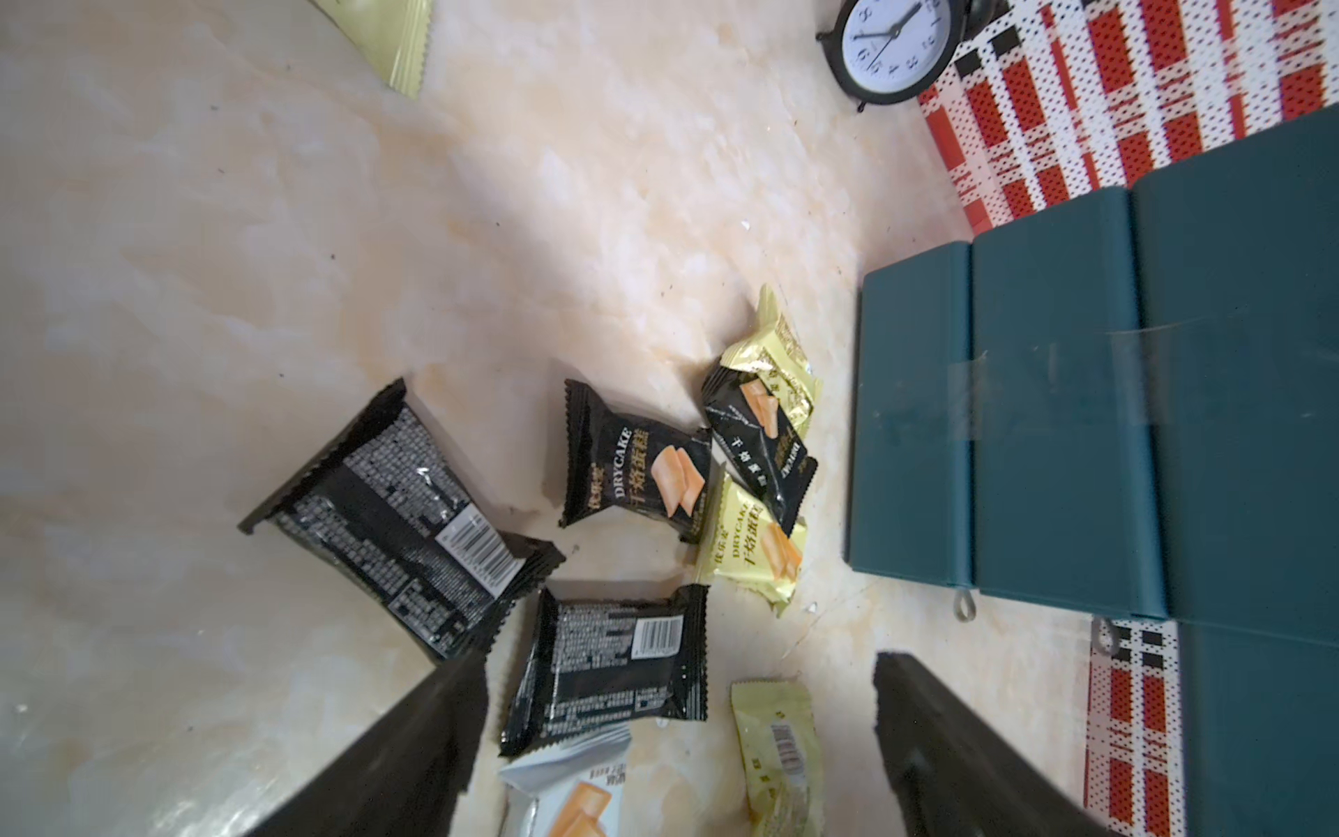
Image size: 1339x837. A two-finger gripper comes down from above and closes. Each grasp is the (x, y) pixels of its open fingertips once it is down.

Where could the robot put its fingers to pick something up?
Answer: [[351, 650], [498, 481]]

